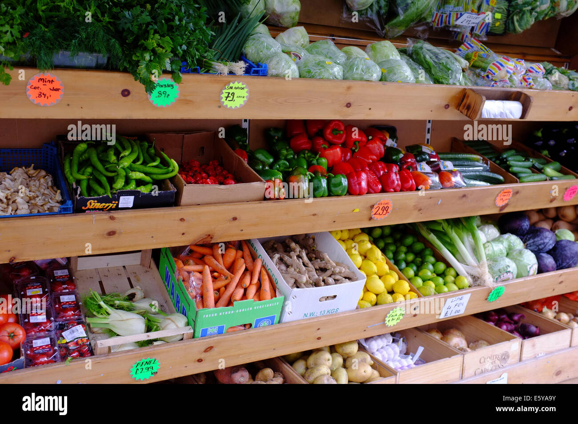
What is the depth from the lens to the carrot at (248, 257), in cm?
267.6
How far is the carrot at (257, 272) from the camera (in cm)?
254.3
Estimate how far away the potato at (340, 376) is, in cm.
265.2
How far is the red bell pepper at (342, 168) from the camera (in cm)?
272.5
